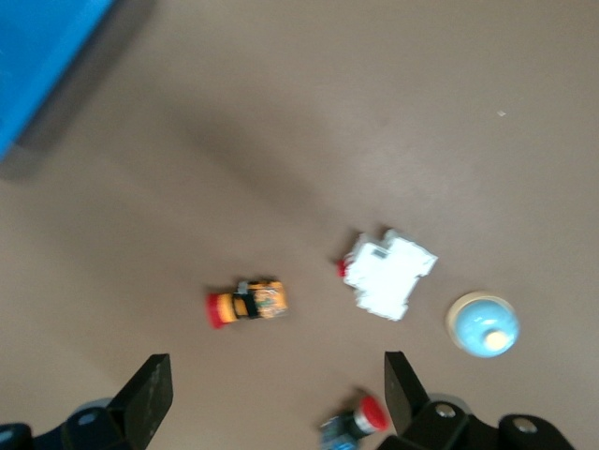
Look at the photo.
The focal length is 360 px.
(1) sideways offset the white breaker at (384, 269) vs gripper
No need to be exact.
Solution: 4 in to the right.
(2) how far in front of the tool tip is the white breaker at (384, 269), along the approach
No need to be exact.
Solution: 7 in.
